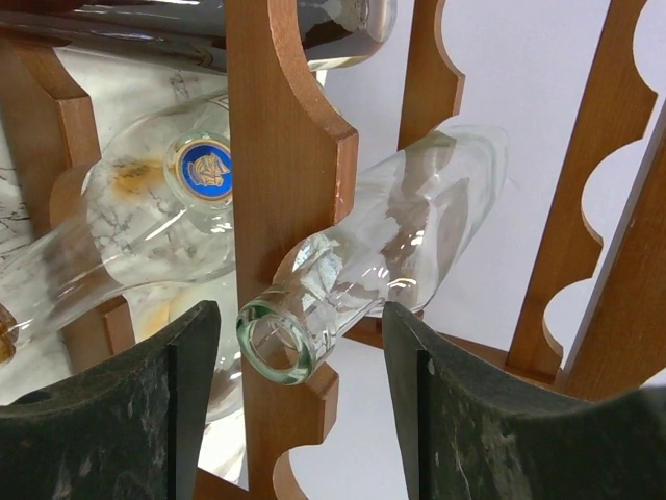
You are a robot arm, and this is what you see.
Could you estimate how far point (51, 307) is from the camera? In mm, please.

About 159 mm

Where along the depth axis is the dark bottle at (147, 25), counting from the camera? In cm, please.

About 17.2 cm

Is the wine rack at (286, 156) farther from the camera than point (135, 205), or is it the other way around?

Point (135, 205)

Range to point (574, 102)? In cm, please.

About 43.2 cm

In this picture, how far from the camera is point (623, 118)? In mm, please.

About 269 mm

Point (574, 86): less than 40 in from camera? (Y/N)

Y

